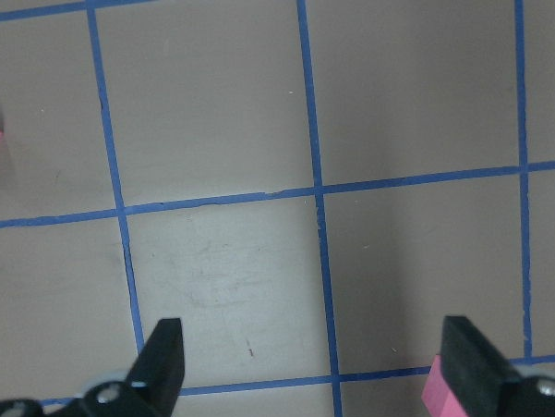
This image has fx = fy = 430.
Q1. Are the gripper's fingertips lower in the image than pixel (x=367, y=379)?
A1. No.

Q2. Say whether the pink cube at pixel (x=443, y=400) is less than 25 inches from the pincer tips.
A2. Yes.

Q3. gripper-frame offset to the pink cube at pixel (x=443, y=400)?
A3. Right by 6.5 inches, then down by 9.0 inches, then forward by 11.4 inches.

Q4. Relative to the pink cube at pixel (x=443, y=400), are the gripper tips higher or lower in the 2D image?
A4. Higher.

